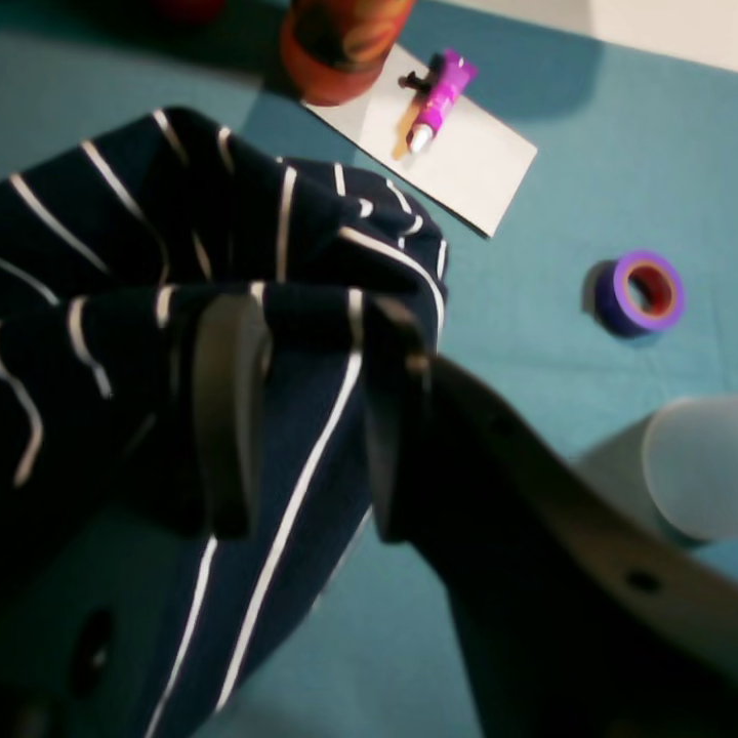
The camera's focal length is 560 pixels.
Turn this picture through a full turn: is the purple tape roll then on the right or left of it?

right

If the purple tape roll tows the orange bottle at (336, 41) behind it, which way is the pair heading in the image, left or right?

right

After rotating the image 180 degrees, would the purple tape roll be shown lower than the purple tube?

no

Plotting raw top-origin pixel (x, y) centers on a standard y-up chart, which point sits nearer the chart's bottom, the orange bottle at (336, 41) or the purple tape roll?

the orange bottle

